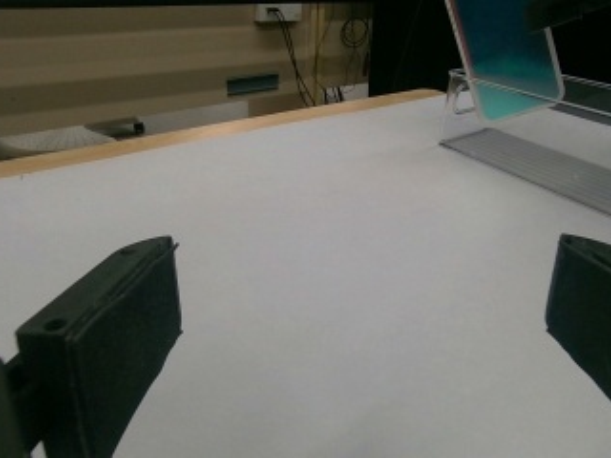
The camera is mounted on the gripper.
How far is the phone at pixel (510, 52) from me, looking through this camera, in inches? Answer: 14 in.
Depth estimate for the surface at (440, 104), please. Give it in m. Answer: 0.55 m.
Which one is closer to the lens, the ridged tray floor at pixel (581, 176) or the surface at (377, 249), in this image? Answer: The surface at (377, 249).
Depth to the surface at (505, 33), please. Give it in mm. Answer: 353 mm.
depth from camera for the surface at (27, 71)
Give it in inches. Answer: 46 in.
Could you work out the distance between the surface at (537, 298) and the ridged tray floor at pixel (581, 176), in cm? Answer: 20 cm.
